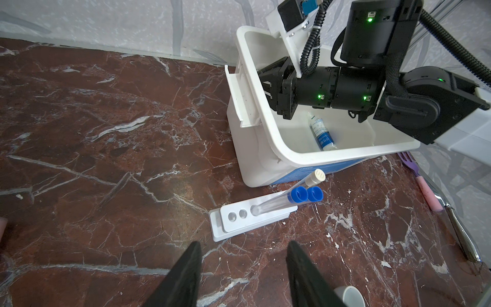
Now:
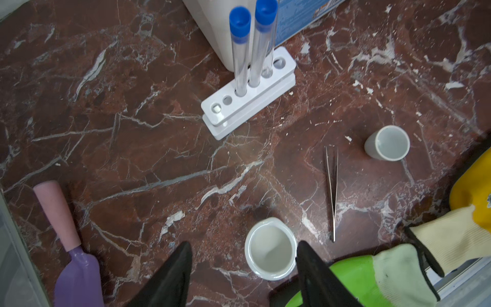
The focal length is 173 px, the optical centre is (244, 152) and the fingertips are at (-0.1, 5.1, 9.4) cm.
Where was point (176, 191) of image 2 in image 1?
[149, 286]
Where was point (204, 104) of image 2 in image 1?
[224, 209]
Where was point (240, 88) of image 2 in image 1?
[256, 210]
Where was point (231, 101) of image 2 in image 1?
[245, 216]
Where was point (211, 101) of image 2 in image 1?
[230, 208]
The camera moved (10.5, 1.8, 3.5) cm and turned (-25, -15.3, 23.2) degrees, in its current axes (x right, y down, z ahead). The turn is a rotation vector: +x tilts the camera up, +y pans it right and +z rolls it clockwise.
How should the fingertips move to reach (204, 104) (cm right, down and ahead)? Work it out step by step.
Match in image 1: (224, 209)
Lens distortion: small
With the camera's turn undone = (224, 209) rotated by (25, 15.3, -23.2) degrees = (278, 127)
Shift in x = 278 − 204 = 74 px
Pixels from centre = 278 − 244 = 34 px
Depth = (focal length × move right − pixels from centre × move ahead) / shift = (173 × 10.5 − 34 × 3.5) / 74 = (1816.5 − 119) / 74 = 1697.5 / 74 = 22.9 cm
Right of the camera ≈ -5.4 cm
Down from the camera ≈ -6.1 cm
Offset = (right, down, depth) − fingertips = (-5.4, -6.1, 22.9) − (-0.1, 5.1, 9.4) = (-5.3, -11.2, 13.5) cm
Between the fingers? no
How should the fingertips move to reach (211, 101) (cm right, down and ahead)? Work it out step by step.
Match in image 1: (230, 208)
Lens distortion: small
With the camera's turn undone = (230, 208) rotated by (25, 15.3, -23.2) degrees = (283, 124)
Shift in x = 283 − 211 = 72 px
Pixels from centre = 283 − 244 = 39 px
Depth = (focal length × move right − pixels from centre × move ahead) / shift = (173 × 10.5 − 39 × 3.5) / 72 = (1816.5 − 136.5) / 72 = 1680 / 72 = 23.3 cm
Right of the camera ≈ -4.5 cm
Down from the camera ≈ -6.5 cm
Offset = (right, down, depth) − fingertips = (-4.5, -6.5, 23.3) − (-0.1, 5.1, 9.4) = (-4.4, -11.6, 13.9) cm
Between the fingers? no
